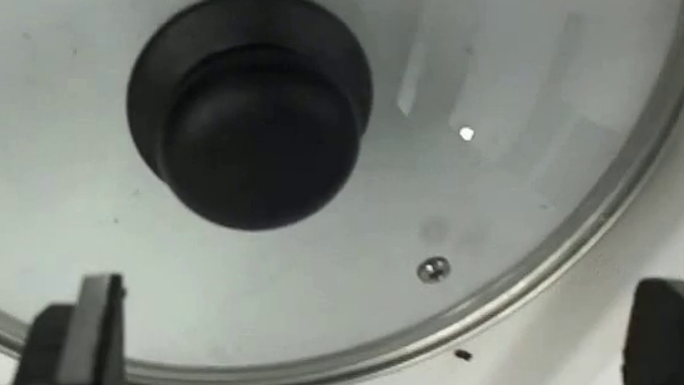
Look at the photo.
Could you estimate how far the lid at pixel [251, 109] is from the camera? Roughly is fine.
=> Around 21 centimeters.
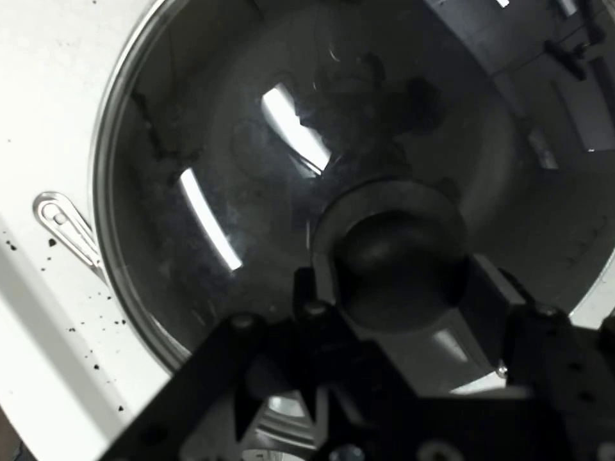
Could you estimate how far the dark round knob at pixel [399, 250] is from the camera? Roughly is fine.
=> Around 16 centimeters.
